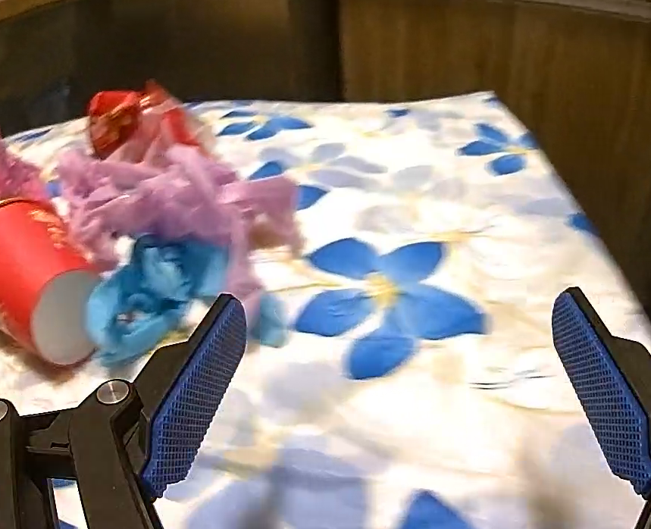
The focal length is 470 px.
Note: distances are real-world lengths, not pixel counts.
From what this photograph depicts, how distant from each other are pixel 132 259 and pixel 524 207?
0.254 meters

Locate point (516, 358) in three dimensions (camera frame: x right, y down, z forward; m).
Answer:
(0.084, 0.045, 0.193)

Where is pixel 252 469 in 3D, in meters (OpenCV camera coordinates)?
(-0.031, 0.081, 0.168)

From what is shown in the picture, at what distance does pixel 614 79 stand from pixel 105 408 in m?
0.822

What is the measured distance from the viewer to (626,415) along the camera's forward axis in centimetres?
6.9

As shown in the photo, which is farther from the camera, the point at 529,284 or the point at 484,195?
the point at 484,195

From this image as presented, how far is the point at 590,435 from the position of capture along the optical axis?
0.509 feet

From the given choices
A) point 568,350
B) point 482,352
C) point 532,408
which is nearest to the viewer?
point 568,350

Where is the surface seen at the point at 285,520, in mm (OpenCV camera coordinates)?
(-18, 94, 151)

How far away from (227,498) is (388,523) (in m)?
0.060

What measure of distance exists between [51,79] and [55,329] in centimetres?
129.8

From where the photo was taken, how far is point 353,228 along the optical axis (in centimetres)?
27.9

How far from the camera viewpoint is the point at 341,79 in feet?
3.144

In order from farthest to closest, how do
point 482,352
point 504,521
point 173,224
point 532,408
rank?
point 173,224 > point 482,352 > point 532,408 > point 504,521

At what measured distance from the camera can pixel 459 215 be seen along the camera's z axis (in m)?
0.294

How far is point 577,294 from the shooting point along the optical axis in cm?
10.1

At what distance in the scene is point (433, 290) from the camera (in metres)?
0.235

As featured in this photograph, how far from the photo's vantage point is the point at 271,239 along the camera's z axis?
0.880ft

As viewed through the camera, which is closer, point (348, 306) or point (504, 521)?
point (504, 521)

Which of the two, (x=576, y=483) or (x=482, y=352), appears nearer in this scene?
(x=576, y=483)

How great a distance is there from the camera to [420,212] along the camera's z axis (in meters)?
0.296

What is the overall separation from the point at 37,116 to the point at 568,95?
1.392 meters

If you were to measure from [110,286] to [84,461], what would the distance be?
0.151 metres
